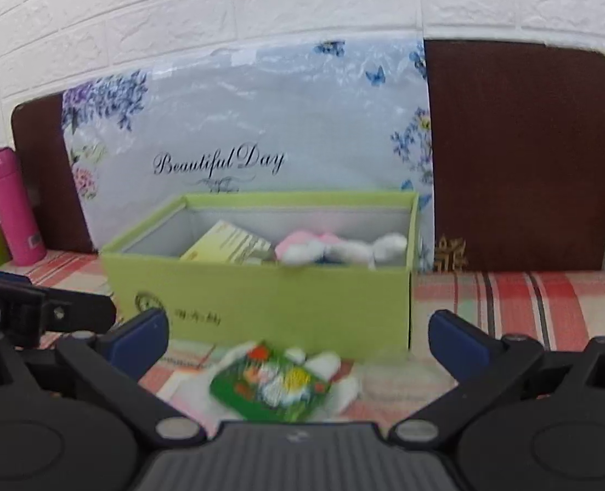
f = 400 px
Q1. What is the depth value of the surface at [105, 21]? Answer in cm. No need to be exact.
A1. Looks like 44 centimetres.

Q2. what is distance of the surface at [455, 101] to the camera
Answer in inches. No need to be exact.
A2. Maybe 14 inches.

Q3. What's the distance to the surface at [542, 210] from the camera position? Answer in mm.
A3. Estimated at 373 millimetres.

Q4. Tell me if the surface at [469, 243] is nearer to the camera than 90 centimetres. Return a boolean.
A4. true

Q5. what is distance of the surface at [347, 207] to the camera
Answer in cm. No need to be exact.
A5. Somewhere near 43 centimetres.

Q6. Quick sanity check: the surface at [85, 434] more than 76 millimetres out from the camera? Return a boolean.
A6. false

